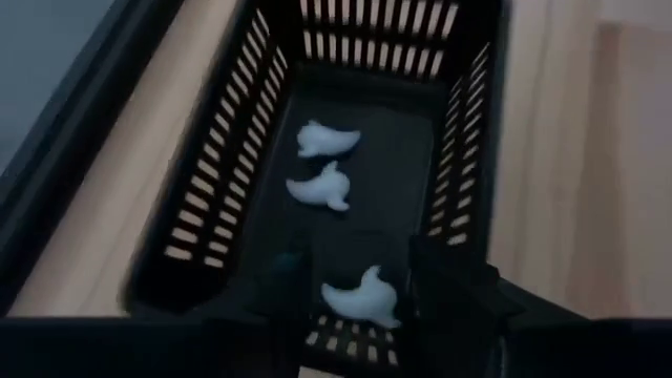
[request] wrist cam says up or down from the tool axis for the white ghost at pixel (364, 303)?
[reply] Down.
[request] What forward distance along the gripper's pointing direction separates the fingertips from the white ghost at pixel (364, 303)? I need it in m.
[reply] 0.025m.
